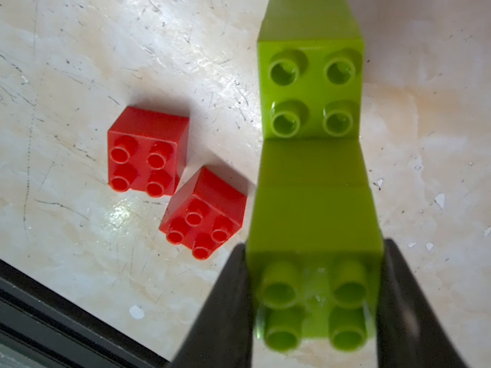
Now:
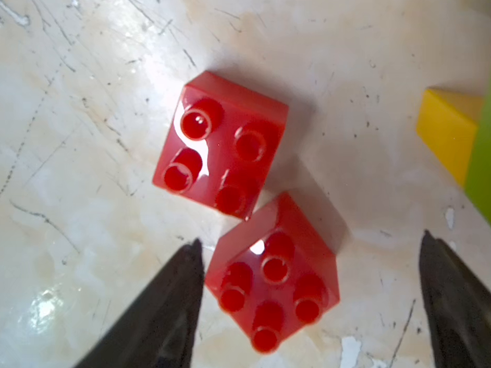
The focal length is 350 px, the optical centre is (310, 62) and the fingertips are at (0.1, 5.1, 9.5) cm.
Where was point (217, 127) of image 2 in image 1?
[134, 152]
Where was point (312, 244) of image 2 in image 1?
[224, 196]
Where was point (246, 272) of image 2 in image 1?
[181, 221]
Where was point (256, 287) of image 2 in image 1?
[190, 228]
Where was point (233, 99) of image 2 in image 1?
[141, 132]
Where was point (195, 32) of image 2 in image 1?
[111, 84]
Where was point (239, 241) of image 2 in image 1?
[175, 205]
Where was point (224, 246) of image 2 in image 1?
[170, 206]
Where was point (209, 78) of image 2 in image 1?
[130, 113]
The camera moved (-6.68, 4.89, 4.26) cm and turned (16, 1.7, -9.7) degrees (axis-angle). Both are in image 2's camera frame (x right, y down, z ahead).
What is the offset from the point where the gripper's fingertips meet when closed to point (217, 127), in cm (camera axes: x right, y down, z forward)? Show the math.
Match in image 1: (134, 152)
Lens distortion: small
With the camera's turn undone = (134, 152) rotated by (-16, -1.7, 9.7) degrees = (77, 232)
Shift in x = 77 − 217 = -140 px
Pixels from centre = 77 − 310 = -233 px
Depth = (focal length × move right − pixels from centre × move ahead) ÷ shift = (350 × (-6.68) − (-233) × 4.26) ÷ (-140) = (-2338 − (-992.58)) ÷ (-140) = -1345.42 ÷ (-140) = 9.6 cm
Right of the camera = (x − centre x) × depth ÷ focal length = (217 − 310) × 9.6 ÷ 350 = -2.6 cm
Down from the camera = (y − centre y) × depth ÷ focal length = (127 − 62) × 9.6 ÷ 350 = 1.8 cm
From the fingertips = (right, down, depth) − fingertips = (-2.6, 1.8, 9.6) − (0.1, 5.1, 9.5) = (-2.7, -3.3, 0.1) cm
Would closing now pinch that exact spot? no
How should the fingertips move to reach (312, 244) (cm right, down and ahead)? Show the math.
Match in image 1: (224, 196)
Lens distortion: small
With the camera's turn undone = (224, 196) rotated by (-16, -1.7, 9.7) degrees = (164, 305)
Shift in x = 164 − 312 = -148 px
Pixels from centre = 164 − 310 = -146 px
Depth = (focal length × move right − pixels from centre × move ahead) ÷ shift = (350 × (-6.68) − (-146) × 4.26) ÷ (-148) = (-2338 − (-621.96)) ÷ (-148) = -1716.04 ÷ (-148) = 11.6 cm
Right of the camera ≈ 0.1 cm
Down from the camera ≈ 5.6 cm
From the fingertips = (right, down, depth) − fingertips = (0.1, 5.6, 11.6) − (0.1, 5.1, 9.5) = (0.0, 0.5, 2.1) cm
Would closing now pinch that exact spot? no
